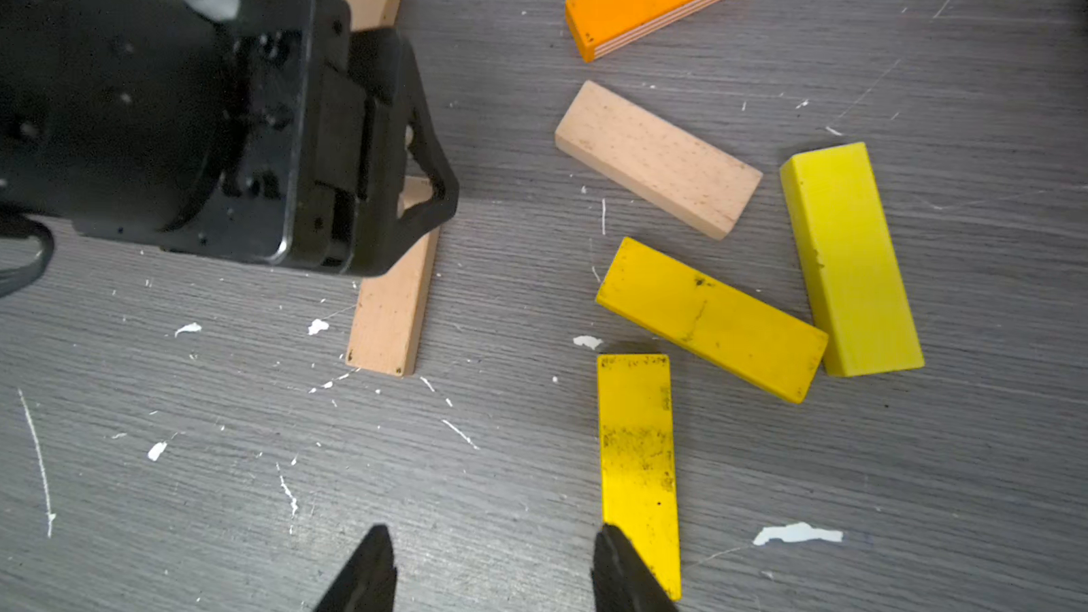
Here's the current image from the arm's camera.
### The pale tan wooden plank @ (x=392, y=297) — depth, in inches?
around 8.5 inches

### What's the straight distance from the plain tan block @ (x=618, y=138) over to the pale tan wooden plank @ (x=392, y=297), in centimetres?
around 12.7 centimetres

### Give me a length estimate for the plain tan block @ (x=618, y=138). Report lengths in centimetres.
around 8.9 centimetres

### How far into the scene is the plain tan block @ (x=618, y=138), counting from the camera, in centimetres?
around 21.1 centimetres

